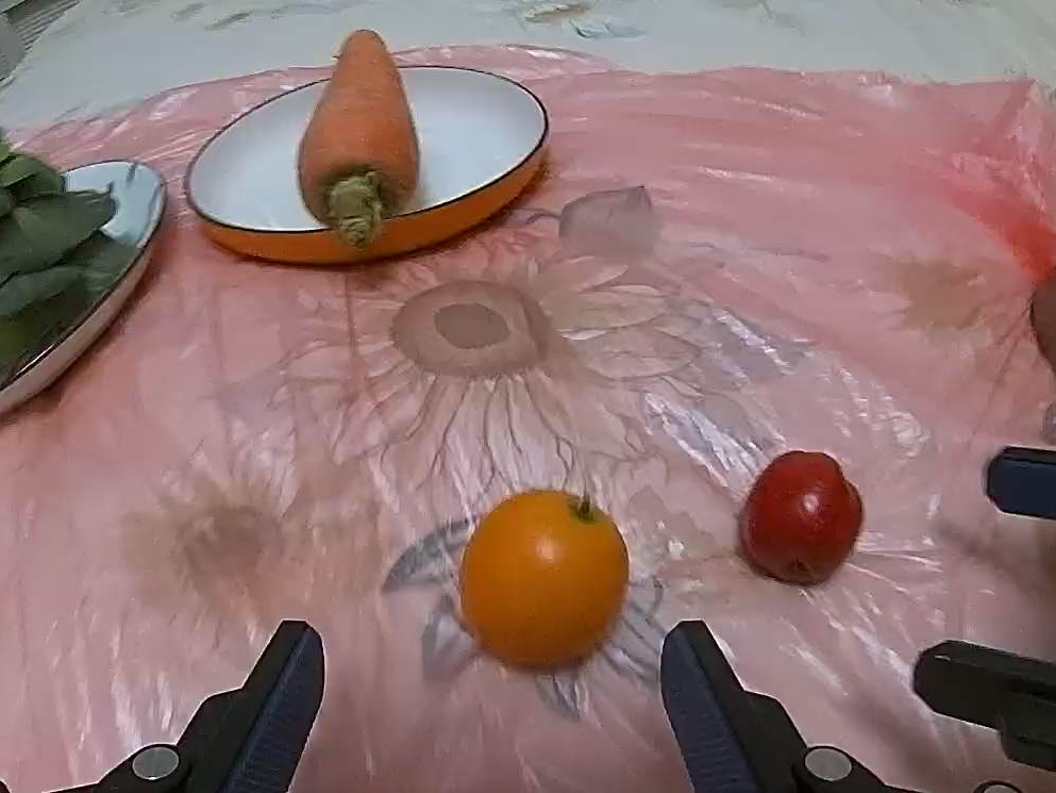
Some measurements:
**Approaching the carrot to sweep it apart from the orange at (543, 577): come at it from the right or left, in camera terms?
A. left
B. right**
B. right

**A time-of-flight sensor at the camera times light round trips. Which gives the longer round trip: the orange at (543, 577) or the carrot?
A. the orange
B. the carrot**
B. the carrot

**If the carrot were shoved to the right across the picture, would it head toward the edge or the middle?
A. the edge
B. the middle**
B. the middle

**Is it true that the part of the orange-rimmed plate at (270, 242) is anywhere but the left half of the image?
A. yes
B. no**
B. no

